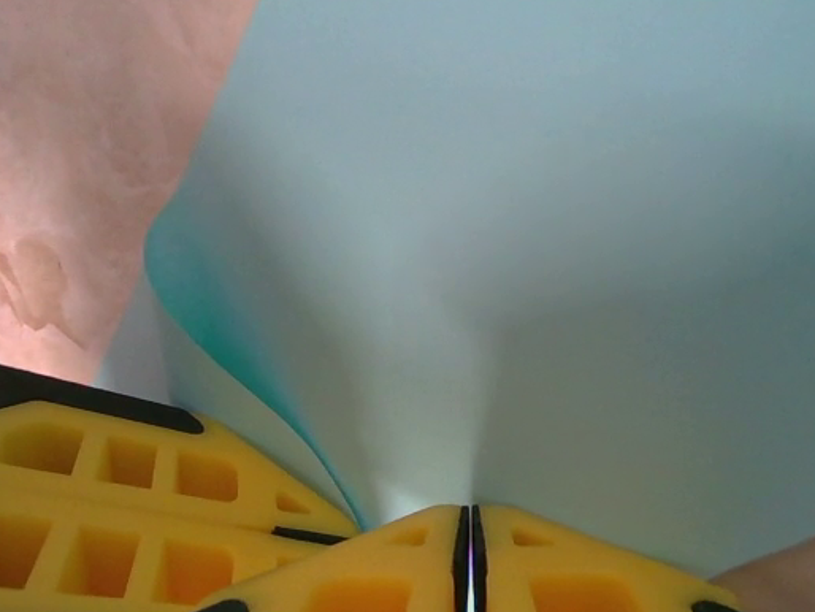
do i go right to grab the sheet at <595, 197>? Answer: Yes.
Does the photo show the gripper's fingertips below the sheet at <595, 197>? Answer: Yes.
